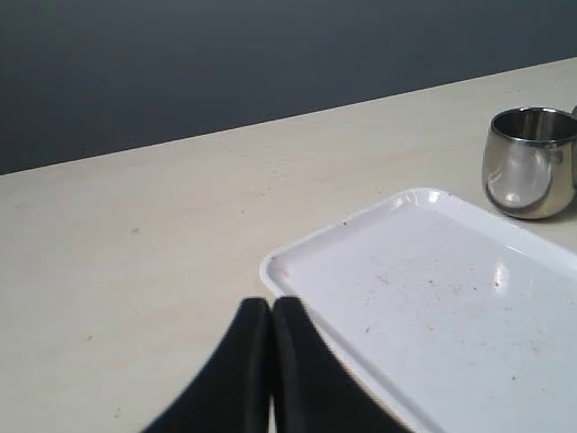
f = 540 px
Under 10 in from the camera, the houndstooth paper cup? Houndstooth paper cup not found
Of the surface at (460, 371) and the surface at (450, 295), which lies nearer to the camera? The surface at (460, 371)
How far does the camera sit from the cup? Roughly is fine. 18 in
